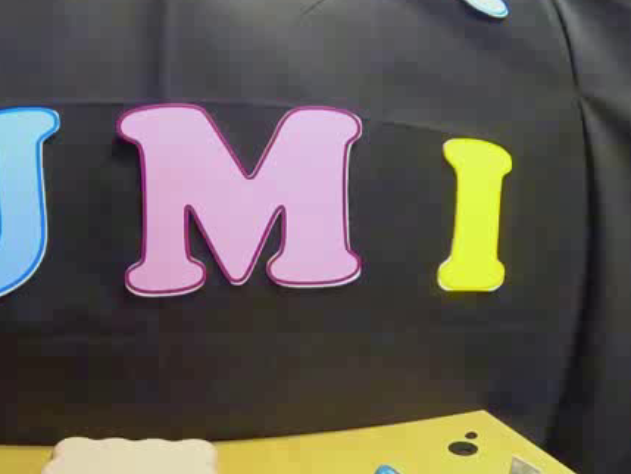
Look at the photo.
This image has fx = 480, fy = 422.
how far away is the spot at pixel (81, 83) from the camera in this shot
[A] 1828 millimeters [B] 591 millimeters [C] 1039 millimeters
[B]

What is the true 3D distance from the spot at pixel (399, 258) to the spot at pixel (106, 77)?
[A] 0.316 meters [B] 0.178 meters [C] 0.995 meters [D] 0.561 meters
[D]

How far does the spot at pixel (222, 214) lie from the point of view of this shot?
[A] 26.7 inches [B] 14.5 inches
[A]

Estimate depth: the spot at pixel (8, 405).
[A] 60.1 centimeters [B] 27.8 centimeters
[A]

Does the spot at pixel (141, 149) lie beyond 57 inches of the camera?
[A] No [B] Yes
[A]

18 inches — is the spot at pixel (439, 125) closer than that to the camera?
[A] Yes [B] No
[B]

